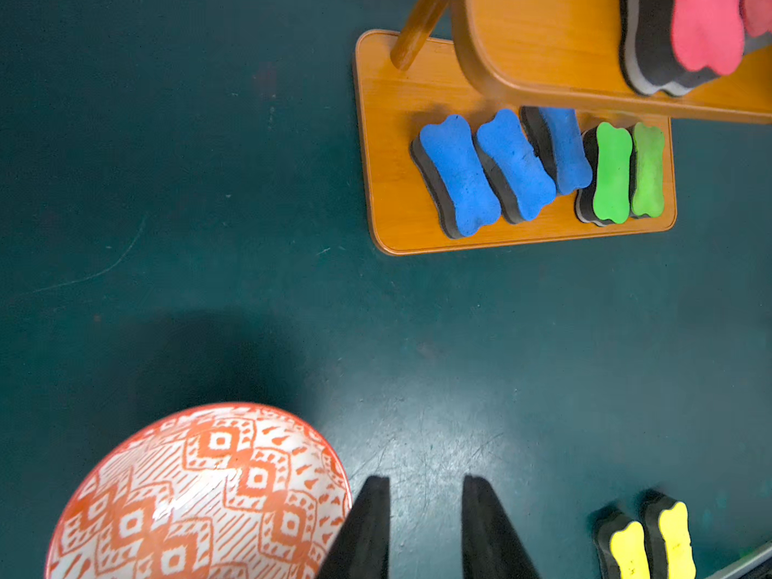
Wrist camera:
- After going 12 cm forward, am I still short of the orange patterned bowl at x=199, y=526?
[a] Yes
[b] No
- b
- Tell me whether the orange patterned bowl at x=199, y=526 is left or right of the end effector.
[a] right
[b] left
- b
